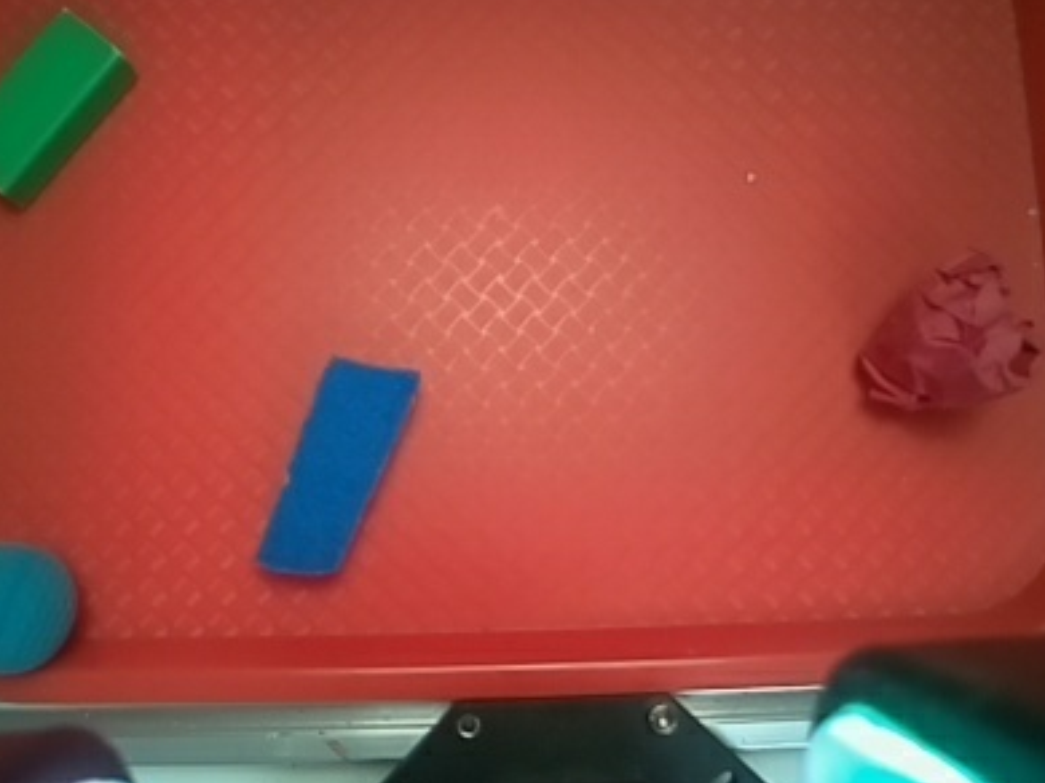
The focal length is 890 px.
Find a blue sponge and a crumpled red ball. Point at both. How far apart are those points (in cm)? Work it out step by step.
Blue sponge: at (344, 470), depth ≈ 26.6 cm
Crumpled red ball: at (952, 339), depth ≈ 25.7 cm
Gap in the image plane ≈ 18.5 cm
Depth gap = 26.6 − 25.7 = 0.9 cm
Total distance = √(gap in the image plane² + depth gap²) = √(18.5² + 0.9²) = 18.5 cm
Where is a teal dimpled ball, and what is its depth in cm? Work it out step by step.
Location: (12, 607)
Edge pixels: (6, 545), (6, 677)
Apparent size = 677 − 545 = 132 px
Real size ≈ 3.9 cm
Distance = focal length × real size ÷ apparent size = 890 × 3.9 ÷ 132 = 26.3 cm
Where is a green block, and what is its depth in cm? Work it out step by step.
Location: (38, 108)
Edge pixels: (3, 74), (82, 142)
Apparent size = √((82 − 3)² + (142 − 74)²) = 104 px
Real size ≈ 3.3 cm
Distance = focal length × real size ÷ apparent size = 890 × 3.3 ÷ 104 = 28.2 cm
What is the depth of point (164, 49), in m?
0.289
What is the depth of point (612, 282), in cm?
28.6
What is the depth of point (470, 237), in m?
0.286
